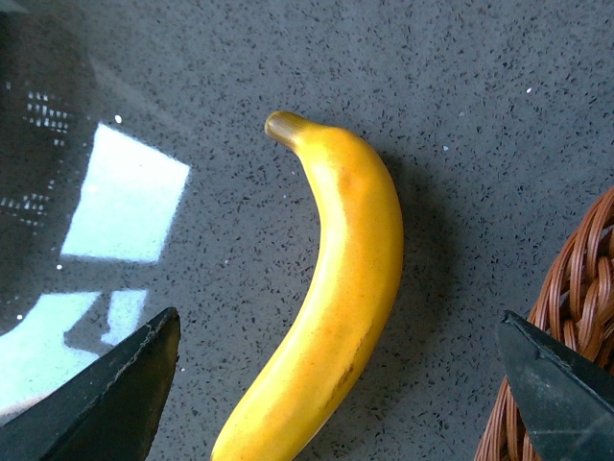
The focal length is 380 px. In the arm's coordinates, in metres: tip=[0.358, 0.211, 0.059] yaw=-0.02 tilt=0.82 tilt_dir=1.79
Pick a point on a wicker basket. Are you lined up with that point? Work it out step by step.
Wicker basket: pixel (572, 309)
Where the gripper would land if lowered vertically: (362, 327)
Offset right in the picture ~ 0.069 m
Offset up in the picture ~ 0.005 m
Picture right, in the arm's axes = (cos(yaw), sin(yaw)) = (cos(-0.02), sin(-0.02)) = (1.000, -0.020)
Picture up, in the arm's axes = (-sin(yaw), cos(yaw)) = (0.020, 1.000)
Move = offset right * picture right + offset up * picture up = 0.069 * (1.000, -0.020) + 0.005 * (0.020, 1.000) = (0.069, 0.004) m
Target = tip + move = (0.358, 0.211) + (0.069, 0.004) = (0.427, 0.215) m
Distance to move = sqrt(0.069**2 + 0.004**2) = 0.069 m
Lined up (within 0.02 m)? 0.069 >= 0.02, so no
